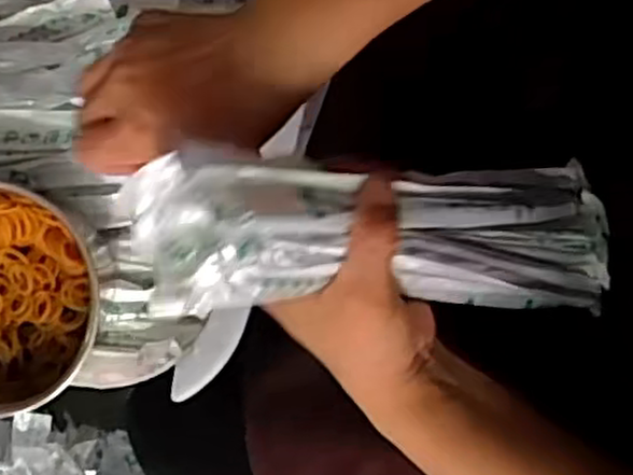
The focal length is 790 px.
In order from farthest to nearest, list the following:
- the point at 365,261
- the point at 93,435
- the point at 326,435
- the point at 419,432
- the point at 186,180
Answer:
1. the point at 93,435
2. the point at 326,435
3. the point at 419,432
4. the point at 365,261
5. the point at 186,180

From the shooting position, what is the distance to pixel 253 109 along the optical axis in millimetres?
349

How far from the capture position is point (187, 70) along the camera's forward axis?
1.120 feet

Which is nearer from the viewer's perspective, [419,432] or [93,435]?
[419,432]

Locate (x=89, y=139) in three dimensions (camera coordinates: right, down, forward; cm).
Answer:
(-10.3, -4.4, 35.8)

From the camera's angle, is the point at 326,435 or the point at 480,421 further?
the point at 326,435

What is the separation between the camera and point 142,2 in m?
0.521

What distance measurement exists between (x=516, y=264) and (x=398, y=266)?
0.080 meters

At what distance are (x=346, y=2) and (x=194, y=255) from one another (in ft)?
0.445

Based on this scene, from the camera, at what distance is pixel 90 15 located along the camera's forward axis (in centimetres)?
49.8

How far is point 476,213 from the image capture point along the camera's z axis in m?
0.377

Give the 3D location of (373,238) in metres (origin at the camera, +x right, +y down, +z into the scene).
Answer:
(0.022, 0.000, 0.315)

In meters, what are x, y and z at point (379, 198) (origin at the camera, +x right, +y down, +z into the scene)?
(0.025, -0.016, 0.320)

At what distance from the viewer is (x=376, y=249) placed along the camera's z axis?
0.316 metres

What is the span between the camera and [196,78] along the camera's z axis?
34.2cm

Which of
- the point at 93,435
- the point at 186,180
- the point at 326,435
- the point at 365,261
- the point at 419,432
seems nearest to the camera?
the point at 186,180

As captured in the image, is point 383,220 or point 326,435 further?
point 326,435

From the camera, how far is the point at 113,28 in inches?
19.38

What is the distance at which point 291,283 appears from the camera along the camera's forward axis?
1.043ft

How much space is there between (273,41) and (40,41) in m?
0.220

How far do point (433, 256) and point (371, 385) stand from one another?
0.062 meters

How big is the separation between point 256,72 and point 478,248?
131 millimetres

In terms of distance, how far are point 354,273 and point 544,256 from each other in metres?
0.133
